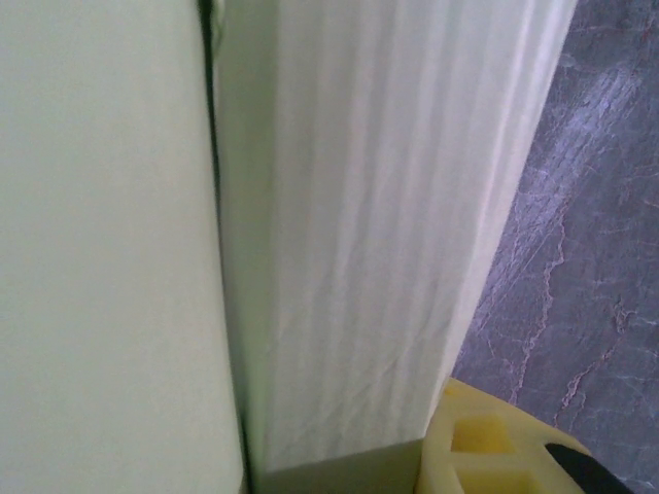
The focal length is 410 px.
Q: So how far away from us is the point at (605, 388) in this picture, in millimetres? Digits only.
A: 177
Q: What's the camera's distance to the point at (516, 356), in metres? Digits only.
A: 0.175
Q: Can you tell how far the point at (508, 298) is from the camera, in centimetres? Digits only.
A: 17.0
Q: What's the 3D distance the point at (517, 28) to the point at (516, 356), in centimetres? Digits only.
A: 15.8
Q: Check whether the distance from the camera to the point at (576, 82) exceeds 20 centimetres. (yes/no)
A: no
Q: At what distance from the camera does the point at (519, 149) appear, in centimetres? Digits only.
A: 5.5
